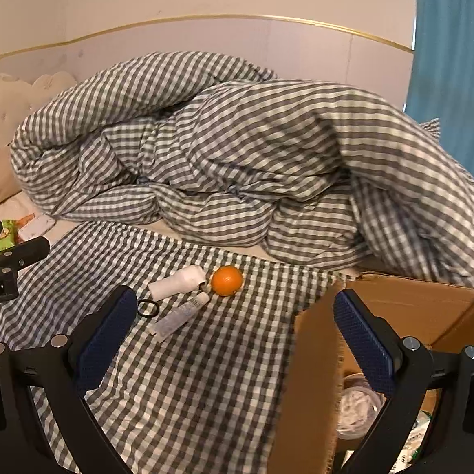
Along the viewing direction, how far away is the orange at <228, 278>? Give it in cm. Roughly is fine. approximately 41 centimetres
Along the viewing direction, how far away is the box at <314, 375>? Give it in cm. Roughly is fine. approximately 21 centimetres
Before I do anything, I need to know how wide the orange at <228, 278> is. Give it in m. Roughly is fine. approximately 0.06 metres
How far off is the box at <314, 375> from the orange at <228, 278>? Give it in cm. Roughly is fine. approximately 23 centimetres
